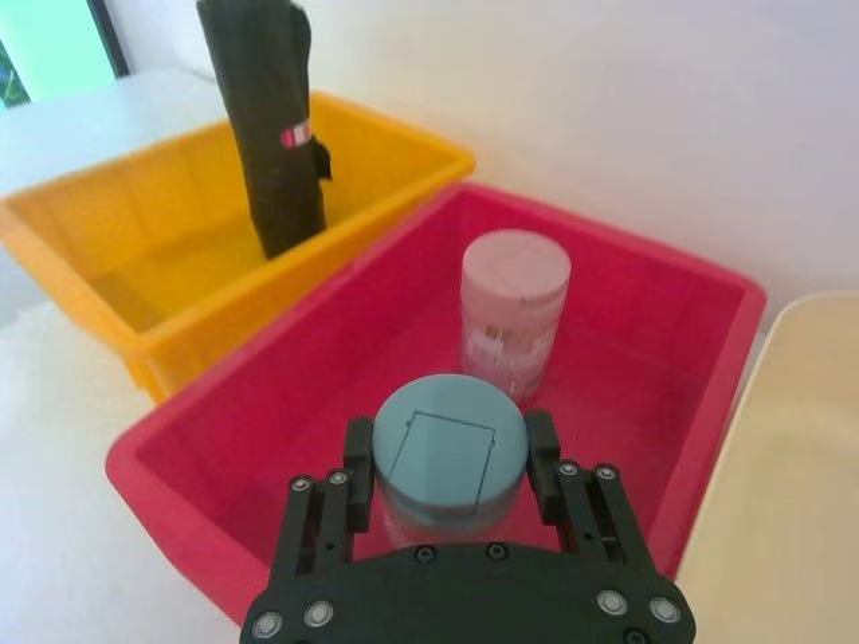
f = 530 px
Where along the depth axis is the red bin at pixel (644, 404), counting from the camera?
28 centimetres
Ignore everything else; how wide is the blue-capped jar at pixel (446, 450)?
5 centimetres
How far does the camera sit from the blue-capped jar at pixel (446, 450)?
17 centimetres
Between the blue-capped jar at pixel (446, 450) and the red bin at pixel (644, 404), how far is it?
16 centimetres
